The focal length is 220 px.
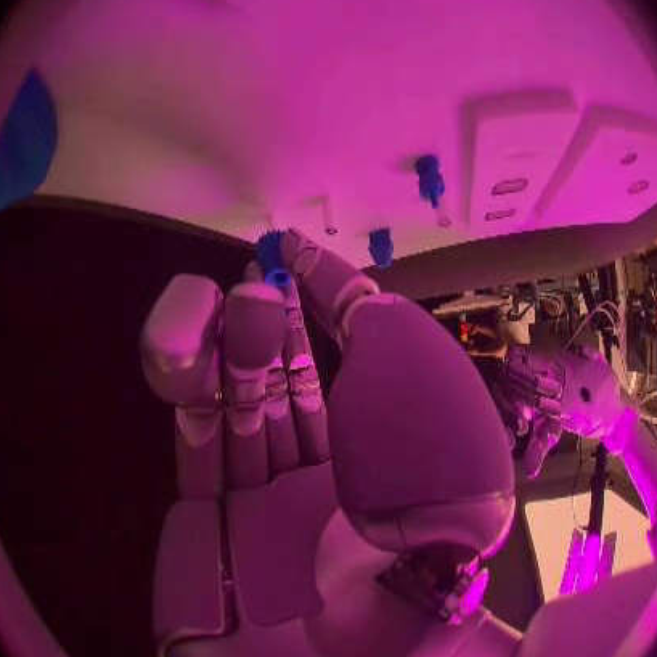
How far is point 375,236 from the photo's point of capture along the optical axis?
17.2 cm

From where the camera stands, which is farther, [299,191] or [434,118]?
[299,191]

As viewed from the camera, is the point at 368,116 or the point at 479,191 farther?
the point at 479,191

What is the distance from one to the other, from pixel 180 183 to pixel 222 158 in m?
0.027

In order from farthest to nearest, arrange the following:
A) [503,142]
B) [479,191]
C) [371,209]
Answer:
[371,209], [479,191], [503,142]

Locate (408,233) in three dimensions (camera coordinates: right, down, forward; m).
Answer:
(0.072, -0.069, 0.182)

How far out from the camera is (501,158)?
7.4 centimetres

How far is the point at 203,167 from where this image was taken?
0.268 feet

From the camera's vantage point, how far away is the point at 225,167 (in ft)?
0.282

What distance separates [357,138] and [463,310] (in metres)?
1.620

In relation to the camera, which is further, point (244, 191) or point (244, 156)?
point (244, 191)

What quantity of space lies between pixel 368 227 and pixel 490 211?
9.5 centimetres

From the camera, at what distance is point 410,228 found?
0.173m

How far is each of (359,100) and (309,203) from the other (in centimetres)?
6.9

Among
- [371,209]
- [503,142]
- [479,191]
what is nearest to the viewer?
[503,142]

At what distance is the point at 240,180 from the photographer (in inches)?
3.82

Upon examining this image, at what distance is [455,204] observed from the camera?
13.1 centimetres

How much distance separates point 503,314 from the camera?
1238 millimetres

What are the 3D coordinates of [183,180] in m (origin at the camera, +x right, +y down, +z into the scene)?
(-0.071, -0.059, 0.084)

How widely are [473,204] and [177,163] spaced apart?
0.171 meters

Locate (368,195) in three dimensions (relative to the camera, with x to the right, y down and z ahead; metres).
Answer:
(0.025, -0.067, 0.125)

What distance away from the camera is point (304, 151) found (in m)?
0.087

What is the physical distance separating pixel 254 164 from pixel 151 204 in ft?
0.208
